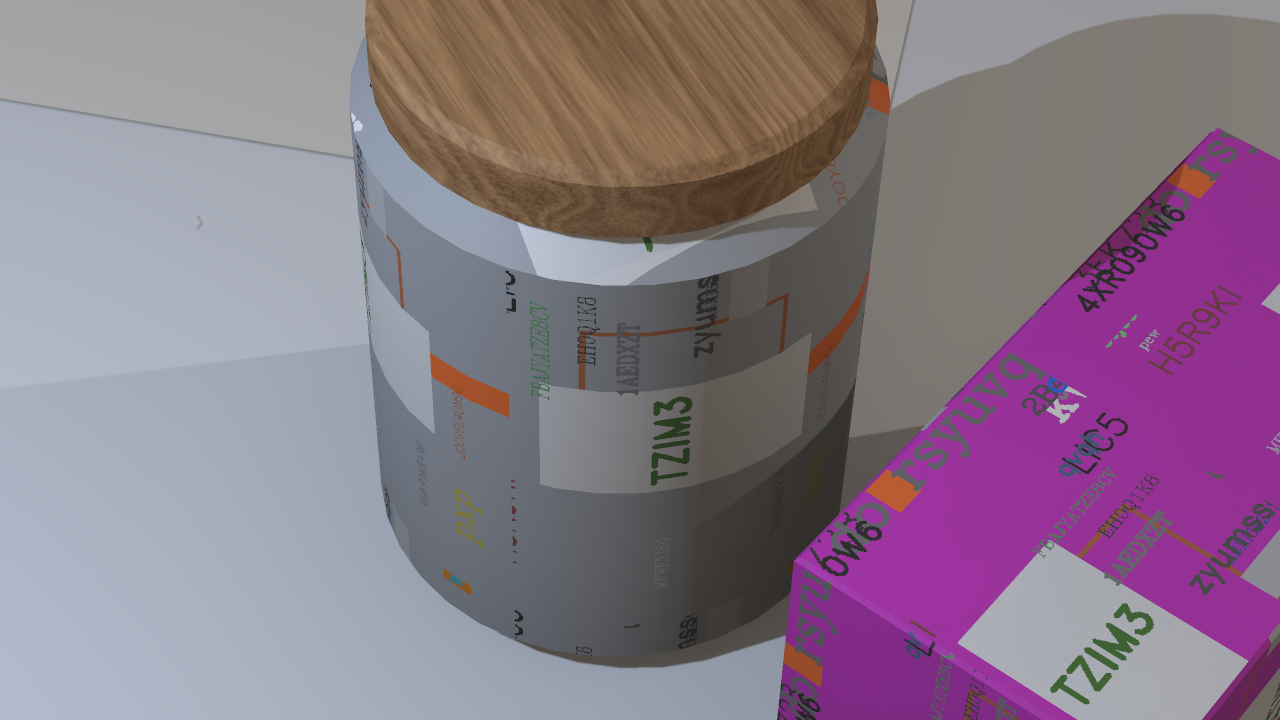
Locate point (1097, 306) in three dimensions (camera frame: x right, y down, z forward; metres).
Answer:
(0.078, -0.009, 0.456)

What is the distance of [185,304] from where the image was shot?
552 millimetres

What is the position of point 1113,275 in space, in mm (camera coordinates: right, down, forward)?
(82, -15, 461)

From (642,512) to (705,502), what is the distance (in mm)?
11

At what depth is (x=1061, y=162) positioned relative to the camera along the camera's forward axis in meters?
0.585

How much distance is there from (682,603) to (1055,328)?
84 mm

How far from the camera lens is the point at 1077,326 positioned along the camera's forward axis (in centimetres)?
45.3

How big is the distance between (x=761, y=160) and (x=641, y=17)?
0.035 m

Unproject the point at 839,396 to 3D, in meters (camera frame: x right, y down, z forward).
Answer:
(0.035, 0.006, 0.471)

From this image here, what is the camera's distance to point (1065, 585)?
0.417 meters

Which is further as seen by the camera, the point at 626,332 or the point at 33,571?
the point at 33,571

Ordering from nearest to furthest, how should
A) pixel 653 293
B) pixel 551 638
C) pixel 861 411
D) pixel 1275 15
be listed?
pixel 653 293 < pixel 551 638 < pixel 861 411 < pixel 1275 15

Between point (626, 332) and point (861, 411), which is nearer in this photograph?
point (626, 332)

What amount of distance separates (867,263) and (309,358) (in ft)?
0.453

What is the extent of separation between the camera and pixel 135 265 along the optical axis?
1.834ft

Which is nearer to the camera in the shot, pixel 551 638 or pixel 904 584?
pixel 904 584

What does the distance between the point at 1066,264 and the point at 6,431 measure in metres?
0.221

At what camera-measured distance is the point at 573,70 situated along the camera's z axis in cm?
41.6

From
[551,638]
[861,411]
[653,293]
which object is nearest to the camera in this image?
[653,293]

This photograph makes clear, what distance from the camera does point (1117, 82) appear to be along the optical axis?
1.975 ft

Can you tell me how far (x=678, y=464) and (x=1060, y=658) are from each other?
76mm

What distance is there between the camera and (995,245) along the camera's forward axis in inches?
22.35

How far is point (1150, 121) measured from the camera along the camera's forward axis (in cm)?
59.4
